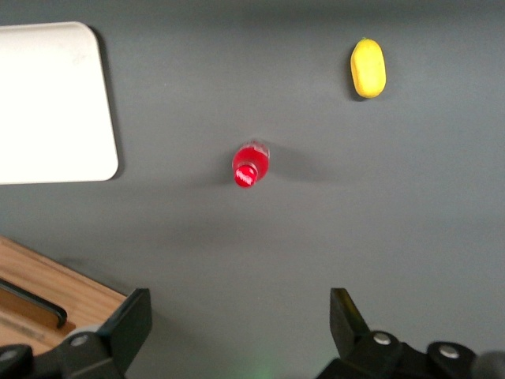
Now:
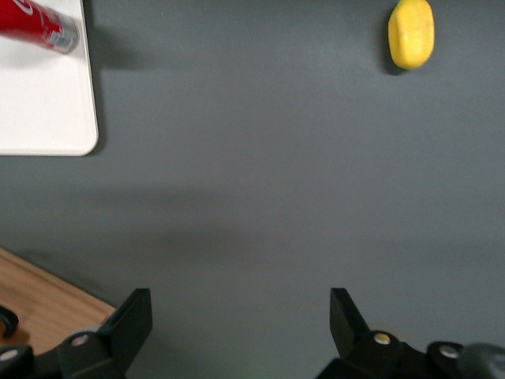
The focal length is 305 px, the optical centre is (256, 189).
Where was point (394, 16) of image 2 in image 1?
[353, 56]
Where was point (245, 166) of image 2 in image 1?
hidden
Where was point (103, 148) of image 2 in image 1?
[123, 173]
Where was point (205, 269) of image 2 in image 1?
[212, 268]
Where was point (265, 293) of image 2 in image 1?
[263, 286]
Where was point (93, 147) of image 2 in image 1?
[115, 173]
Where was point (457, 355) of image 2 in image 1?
on the gripper
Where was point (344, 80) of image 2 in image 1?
[317, 107]
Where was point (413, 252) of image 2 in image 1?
[387, 247]
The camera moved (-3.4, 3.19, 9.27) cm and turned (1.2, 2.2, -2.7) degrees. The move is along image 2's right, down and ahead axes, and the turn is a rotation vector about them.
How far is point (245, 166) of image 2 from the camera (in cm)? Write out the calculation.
In image 1: hidden, so can't triangulate
Depth ≈ 46.4 cm
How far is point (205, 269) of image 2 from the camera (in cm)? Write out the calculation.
In image 1: (212, 268)
Lens distortion: small
With the camera's turn undone = (212, 268) rotated by (-1.2, -2.2, 2.7) degrees = (196, 273)
Shift in x = 196 - 205 = -9 px, too small to triangulate
Depth ≈ 50.9 cm
